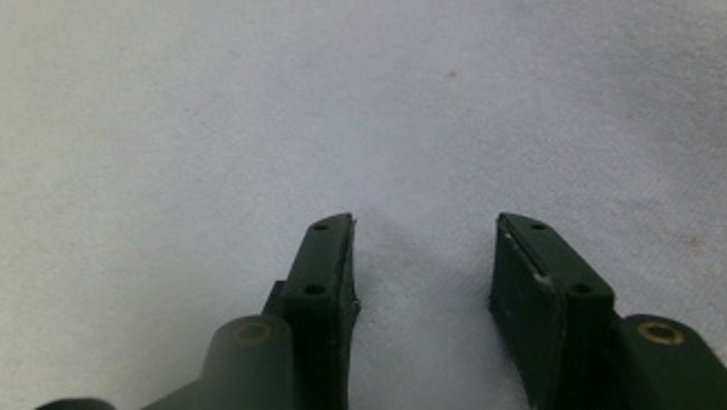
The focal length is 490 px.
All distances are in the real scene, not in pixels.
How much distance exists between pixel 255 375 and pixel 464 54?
136 millimetres

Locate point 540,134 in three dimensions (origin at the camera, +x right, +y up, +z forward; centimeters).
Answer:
(5.5, 2.2, 14.8)

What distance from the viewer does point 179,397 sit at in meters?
0.067

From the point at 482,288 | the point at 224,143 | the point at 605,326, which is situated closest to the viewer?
the point at 605,326

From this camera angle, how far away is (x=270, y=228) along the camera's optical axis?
15.1 cm

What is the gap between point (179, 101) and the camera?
0.579 feet

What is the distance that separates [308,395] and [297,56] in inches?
5.13

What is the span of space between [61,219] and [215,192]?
0.052 meters

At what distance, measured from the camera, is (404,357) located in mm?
129

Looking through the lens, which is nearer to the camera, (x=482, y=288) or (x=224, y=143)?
(x=482, y=288)

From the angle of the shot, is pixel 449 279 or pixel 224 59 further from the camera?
pixel 224 59

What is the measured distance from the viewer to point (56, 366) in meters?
0.143

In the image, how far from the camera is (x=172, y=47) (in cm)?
18.7

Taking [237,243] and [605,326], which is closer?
[605,326]

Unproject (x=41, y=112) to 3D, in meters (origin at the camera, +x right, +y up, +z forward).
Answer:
(-0.118, 0.034, 0.183)

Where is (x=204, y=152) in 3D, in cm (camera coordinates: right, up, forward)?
(-5.4, 1.8, 16.7)

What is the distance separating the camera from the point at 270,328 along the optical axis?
2.83 inches

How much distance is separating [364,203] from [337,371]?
7.7 centimetres

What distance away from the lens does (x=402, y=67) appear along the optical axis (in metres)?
0.168

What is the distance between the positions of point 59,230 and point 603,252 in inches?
6.65

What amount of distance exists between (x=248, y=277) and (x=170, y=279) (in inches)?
0.97

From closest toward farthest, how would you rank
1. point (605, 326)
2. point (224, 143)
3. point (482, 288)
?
point (605, 326) → point (482, 288) → point (224, 143)

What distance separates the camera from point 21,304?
0.502 feet
